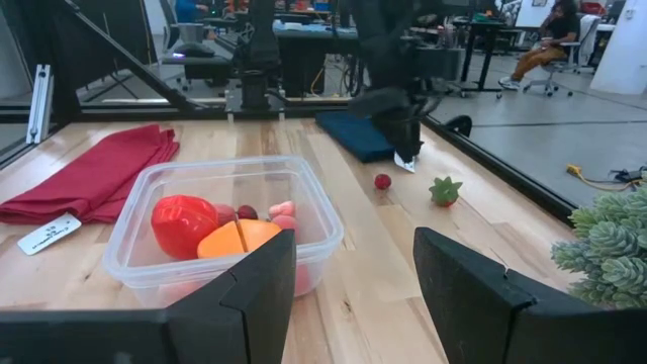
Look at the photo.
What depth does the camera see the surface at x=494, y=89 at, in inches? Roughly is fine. About 177 inches
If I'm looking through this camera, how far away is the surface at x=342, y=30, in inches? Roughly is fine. About 46 inches
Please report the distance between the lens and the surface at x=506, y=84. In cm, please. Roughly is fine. About 461 centimetres
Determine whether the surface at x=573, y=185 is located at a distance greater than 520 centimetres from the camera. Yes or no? No
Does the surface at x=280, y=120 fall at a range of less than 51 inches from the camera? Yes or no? Yes
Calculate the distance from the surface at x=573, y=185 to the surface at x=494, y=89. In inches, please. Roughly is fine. About 105 inches
